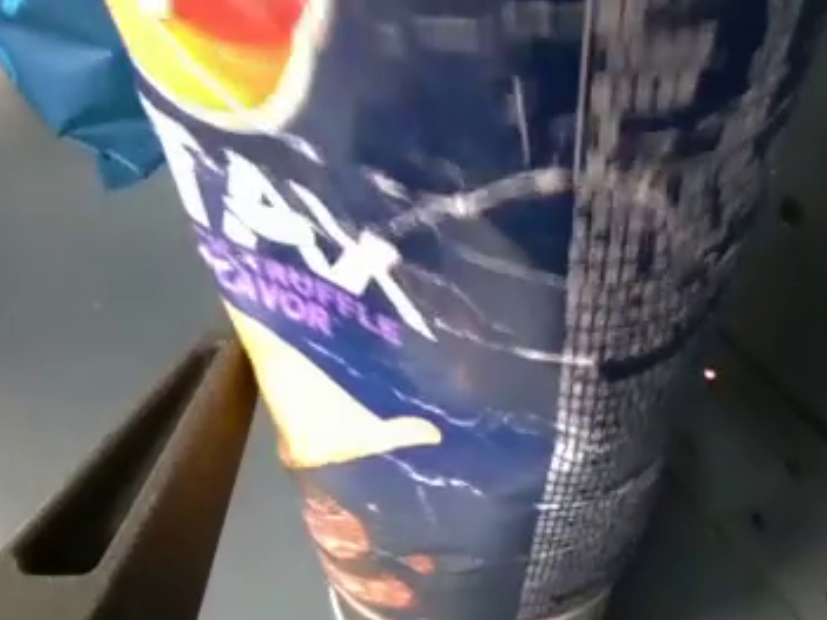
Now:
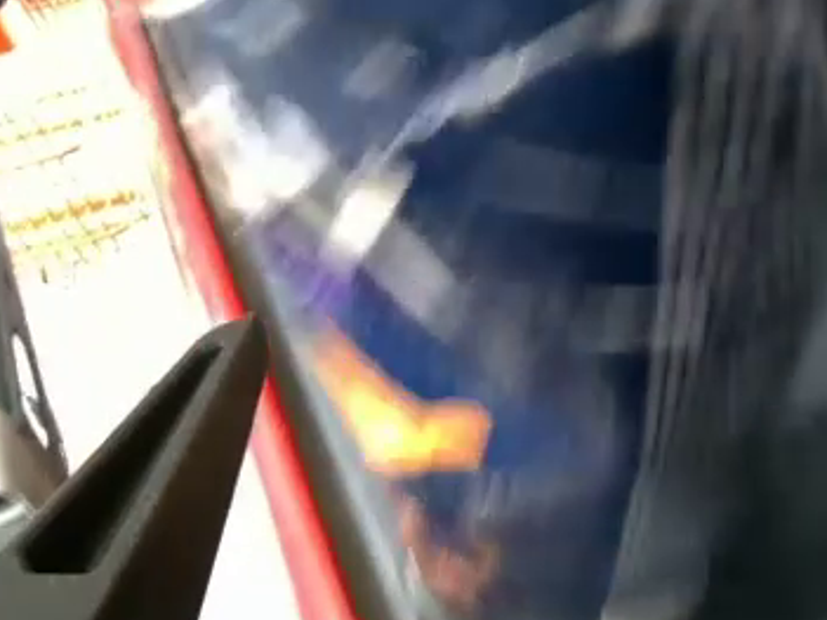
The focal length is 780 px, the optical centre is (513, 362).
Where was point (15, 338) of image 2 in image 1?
out of view
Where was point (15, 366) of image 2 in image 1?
out of view
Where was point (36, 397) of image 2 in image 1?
out of view
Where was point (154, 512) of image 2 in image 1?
on the gripper
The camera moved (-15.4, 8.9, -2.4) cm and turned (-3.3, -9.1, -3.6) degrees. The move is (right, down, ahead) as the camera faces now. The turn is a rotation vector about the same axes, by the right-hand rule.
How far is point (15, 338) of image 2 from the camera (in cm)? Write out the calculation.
Match in image 1: out of view, so can't triangulate
Depth by eye ~ 39.8 cm
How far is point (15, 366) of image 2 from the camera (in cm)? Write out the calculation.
Match in image 1: out of view, so can't triangulate
Depth by eye ~ 38.4 cm
